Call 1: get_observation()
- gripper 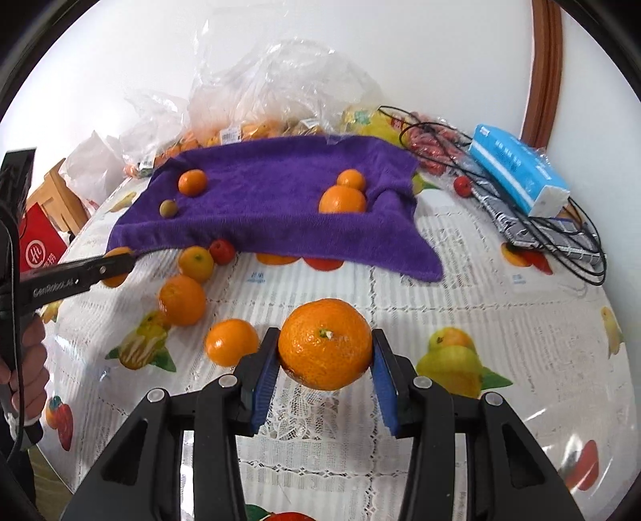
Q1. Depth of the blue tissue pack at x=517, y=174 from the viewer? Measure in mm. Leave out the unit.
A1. 230

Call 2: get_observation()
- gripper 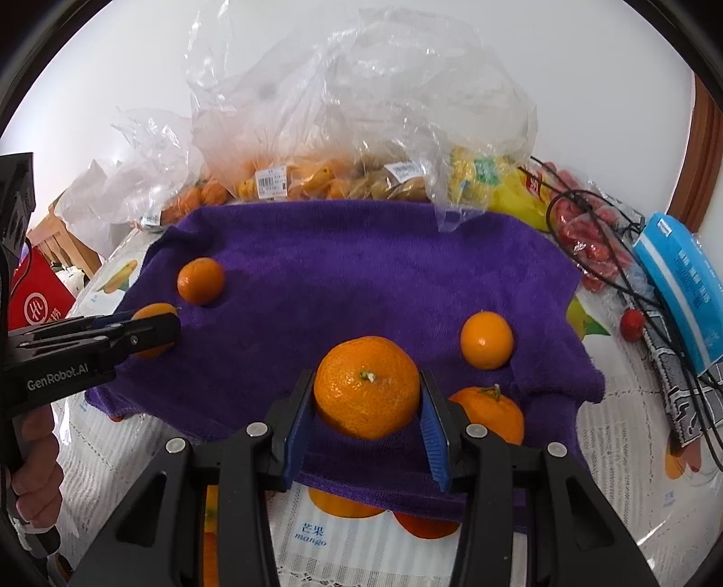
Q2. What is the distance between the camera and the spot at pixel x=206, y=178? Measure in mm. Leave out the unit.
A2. 318

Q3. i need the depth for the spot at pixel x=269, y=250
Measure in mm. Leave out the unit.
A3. 249

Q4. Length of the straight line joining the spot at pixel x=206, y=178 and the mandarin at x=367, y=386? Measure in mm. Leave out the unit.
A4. 384

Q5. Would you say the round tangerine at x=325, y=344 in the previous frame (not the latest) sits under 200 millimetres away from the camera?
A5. yes

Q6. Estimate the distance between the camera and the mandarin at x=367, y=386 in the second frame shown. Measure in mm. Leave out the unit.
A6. 95

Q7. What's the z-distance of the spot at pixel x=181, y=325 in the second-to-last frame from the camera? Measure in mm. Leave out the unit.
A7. 166

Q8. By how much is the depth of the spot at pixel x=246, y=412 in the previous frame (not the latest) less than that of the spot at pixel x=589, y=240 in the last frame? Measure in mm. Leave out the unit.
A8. 127

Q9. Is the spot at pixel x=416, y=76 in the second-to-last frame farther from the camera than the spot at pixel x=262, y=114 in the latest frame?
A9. yes

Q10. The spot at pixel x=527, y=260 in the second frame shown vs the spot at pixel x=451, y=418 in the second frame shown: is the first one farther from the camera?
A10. yes

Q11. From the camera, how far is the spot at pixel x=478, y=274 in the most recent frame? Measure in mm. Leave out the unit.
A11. 205

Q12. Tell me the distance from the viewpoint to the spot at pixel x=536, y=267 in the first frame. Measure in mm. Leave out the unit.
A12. 194

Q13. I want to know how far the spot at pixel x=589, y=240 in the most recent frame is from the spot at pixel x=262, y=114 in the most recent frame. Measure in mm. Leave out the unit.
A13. 332

